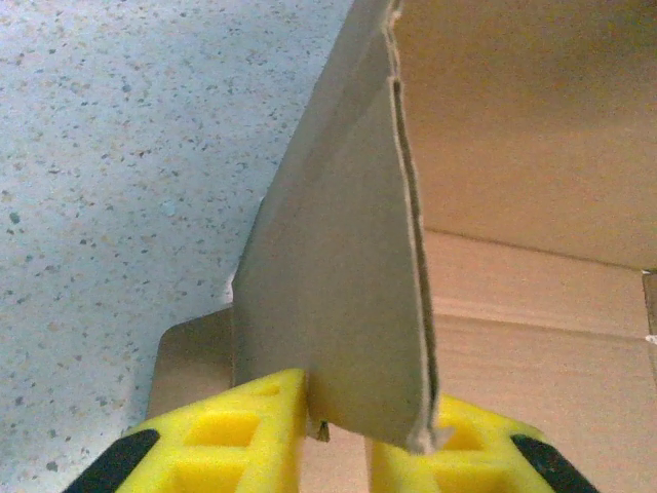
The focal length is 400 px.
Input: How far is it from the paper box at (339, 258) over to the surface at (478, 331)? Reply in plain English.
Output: Just about 18.3 cm.
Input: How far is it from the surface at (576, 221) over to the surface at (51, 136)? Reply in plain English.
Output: Just about 27.0 cm.
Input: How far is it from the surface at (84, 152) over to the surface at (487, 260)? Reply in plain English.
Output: Just about 23.3 cm.
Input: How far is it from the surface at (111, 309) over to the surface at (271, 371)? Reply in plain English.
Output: Just about 9.7 cm.
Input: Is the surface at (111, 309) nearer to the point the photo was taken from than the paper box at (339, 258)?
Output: No.
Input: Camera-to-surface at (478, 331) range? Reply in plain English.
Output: Around 23.5 cm.
